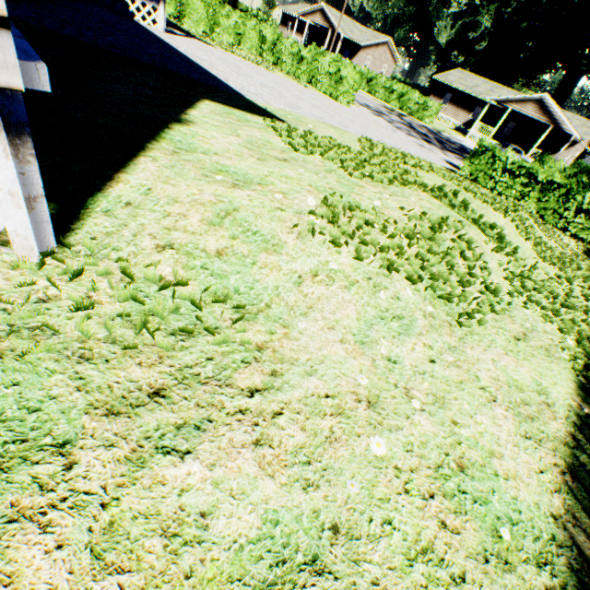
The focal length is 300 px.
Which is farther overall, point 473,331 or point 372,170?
point 372,170

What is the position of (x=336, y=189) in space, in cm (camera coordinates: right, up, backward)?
(51, 132, -370)

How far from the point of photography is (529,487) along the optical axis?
72.4 inches

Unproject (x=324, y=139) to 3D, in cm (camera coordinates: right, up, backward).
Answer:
(50, 268, -509)

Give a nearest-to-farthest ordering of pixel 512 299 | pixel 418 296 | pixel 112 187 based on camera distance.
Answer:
pixel 112 187
pixel 418 296
pixel 512 299

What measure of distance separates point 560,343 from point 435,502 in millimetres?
3373

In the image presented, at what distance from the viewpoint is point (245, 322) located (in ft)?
6.59

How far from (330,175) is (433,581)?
3.93 metres

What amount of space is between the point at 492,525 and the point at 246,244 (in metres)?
2.28

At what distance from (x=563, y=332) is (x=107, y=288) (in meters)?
5.05

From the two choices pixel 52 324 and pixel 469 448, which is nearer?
pixel 52 324

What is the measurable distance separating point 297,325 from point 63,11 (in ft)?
23.9

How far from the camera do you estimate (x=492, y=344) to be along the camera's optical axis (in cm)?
305

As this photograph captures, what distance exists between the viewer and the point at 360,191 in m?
3.96

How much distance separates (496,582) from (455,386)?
1.22 metres

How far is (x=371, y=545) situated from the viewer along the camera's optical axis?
4.17ft

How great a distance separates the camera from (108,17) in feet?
22.4

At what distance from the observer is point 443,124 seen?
4394 cm

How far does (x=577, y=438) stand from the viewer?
237cm

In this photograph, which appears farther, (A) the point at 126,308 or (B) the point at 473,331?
(B) the point at 473,331

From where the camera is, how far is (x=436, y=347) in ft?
8.58

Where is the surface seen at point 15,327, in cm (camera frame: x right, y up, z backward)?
(-131, -15, -138)

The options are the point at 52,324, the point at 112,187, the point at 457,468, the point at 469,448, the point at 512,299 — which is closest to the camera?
the point at 52,324
